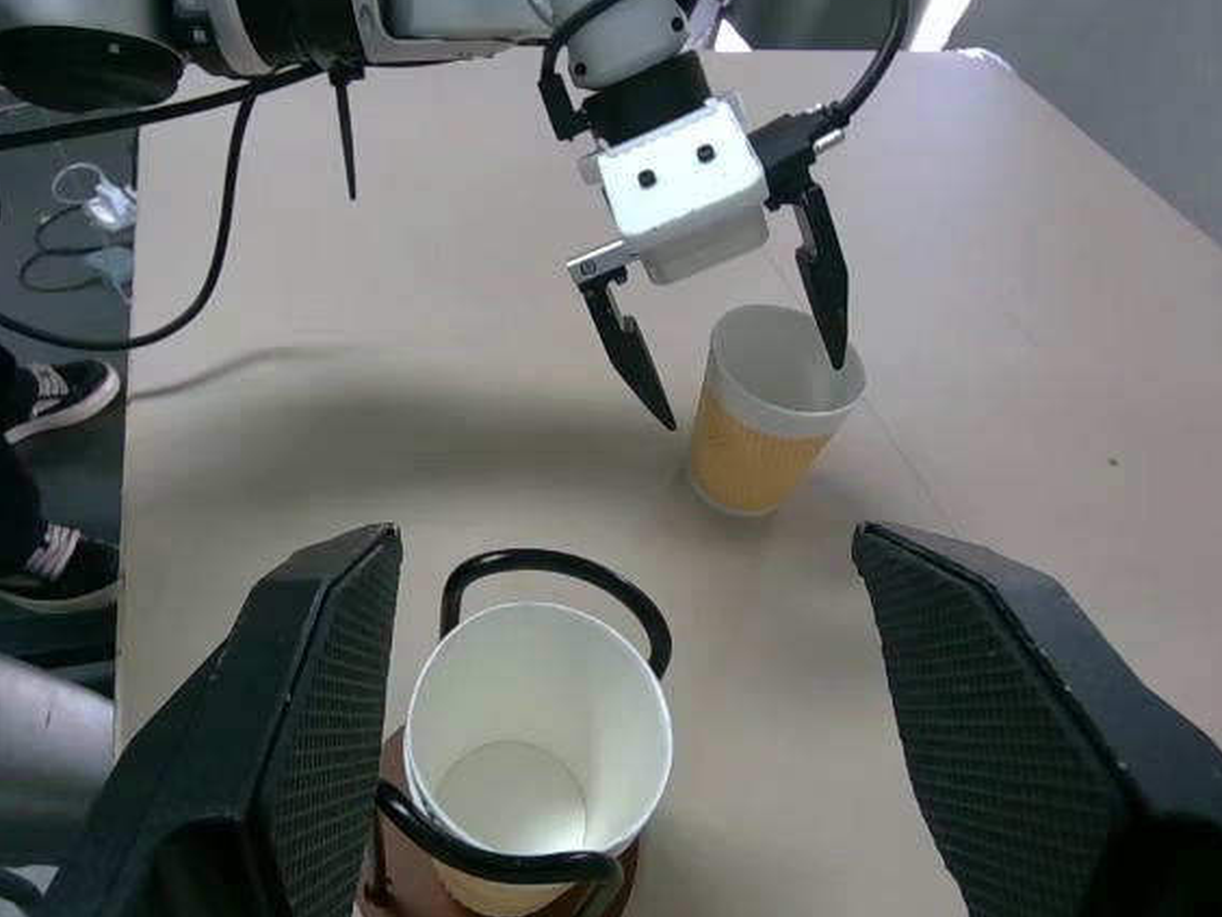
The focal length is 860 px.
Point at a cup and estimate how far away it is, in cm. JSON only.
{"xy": [757, 341], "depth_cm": 40.9}
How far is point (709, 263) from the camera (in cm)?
29.6
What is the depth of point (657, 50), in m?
0.296
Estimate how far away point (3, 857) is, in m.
0.464
